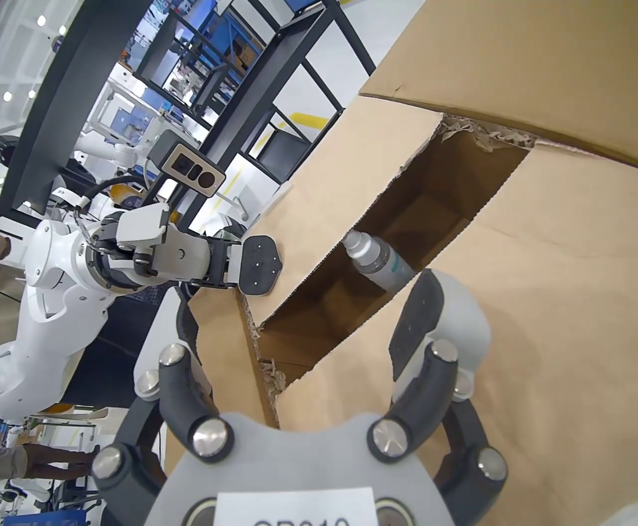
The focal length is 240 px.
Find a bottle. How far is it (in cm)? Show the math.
Location: (378, 260)
Endpoints: (361, 274), (390, 245)
Size in the image = √((390 - 361)² + (274 - 245)²) = 41 px
Actual size ≈ 3.8 cm
Distance from the camera = focal length × actual size / size in the image = 240 × 3.8 / 41 = 22.2 cm
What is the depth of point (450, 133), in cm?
16.6
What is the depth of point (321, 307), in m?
0.348
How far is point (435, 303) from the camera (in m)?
0.084
